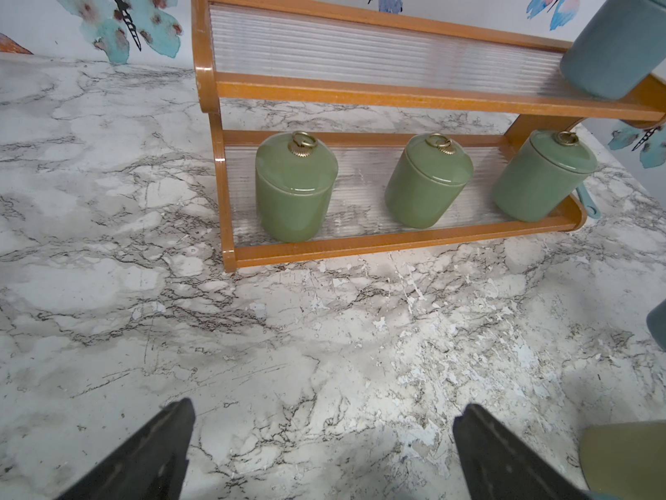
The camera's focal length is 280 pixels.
Between pixel (591, 408) and the marble desk at (92, 303), the one closer to the camera is the marble desk at (92, 303).
The green canisters at (296, 190) sits 9.2 inches from the camera.
Pixel (391, 408) appears at a camera distance of 9.9 inches.
Checking pixel (629, 131) against pixel (267, 268), the one with less depth is pixel (267, 268).
Measured in 3D, the distance from the green canisters at (296, 190) to pixel (255, 20) is 5.6 inches.
